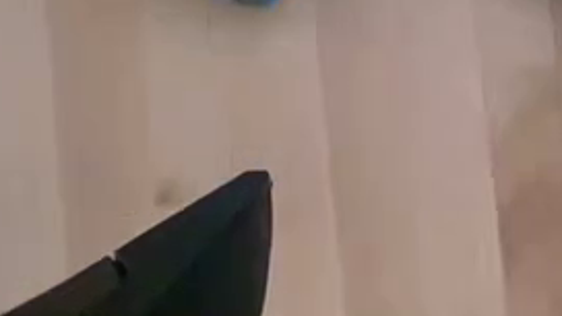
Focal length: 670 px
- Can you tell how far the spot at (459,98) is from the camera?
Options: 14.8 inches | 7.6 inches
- 14.8 inches
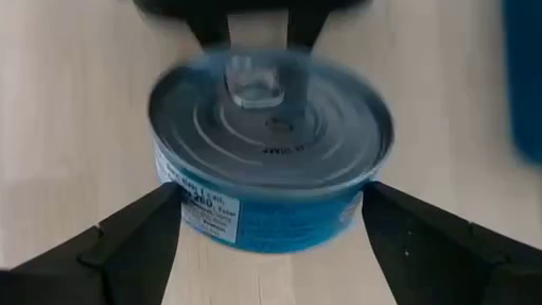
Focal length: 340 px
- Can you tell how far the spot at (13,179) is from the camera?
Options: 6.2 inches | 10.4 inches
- 6.2 inches
